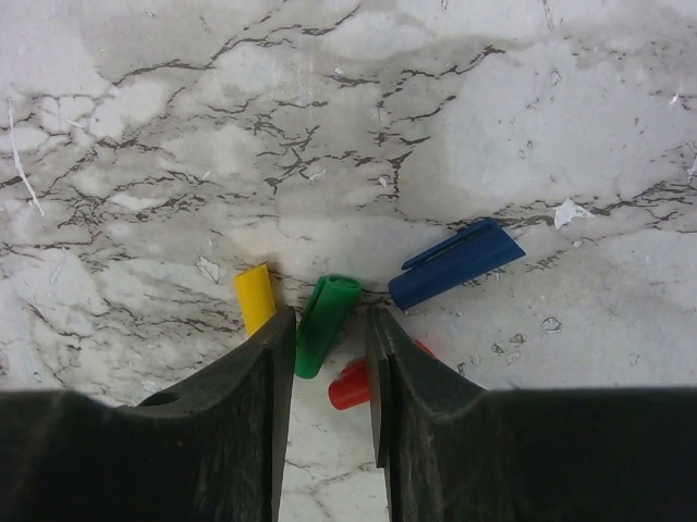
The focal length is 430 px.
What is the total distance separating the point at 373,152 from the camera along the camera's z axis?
132mm

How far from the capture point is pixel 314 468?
18.3cm

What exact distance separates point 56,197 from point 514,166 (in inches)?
6.49

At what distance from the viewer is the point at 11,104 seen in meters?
0.152

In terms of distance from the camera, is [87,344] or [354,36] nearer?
[354,36]

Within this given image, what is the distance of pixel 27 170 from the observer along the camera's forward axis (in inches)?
6.32

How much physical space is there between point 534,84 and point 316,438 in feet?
0.494

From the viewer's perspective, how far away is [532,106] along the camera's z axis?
11.9cm

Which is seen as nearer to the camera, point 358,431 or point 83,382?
point 358,431

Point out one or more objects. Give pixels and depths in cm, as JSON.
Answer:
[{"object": "yellow cap", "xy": [256, 299], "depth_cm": 15.0}, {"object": "green cap", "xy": [328, 320], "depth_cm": 14.7}, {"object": "blue cap", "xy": [456, 262], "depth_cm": 12.9}, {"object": "red cap", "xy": [351, 383], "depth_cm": 15.4}]

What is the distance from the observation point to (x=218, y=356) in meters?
0.172

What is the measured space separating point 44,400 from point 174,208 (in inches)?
5.07

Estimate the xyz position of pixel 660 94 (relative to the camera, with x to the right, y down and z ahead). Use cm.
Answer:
(8.2, -4.5, 11.2)

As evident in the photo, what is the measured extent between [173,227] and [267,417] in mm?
90

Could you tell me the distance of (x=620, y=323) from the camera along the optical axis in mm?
135

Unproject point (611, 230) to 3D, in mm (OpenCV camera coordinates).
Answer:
(77, -10, 126)

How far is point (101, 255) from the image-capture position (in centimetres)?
16.7
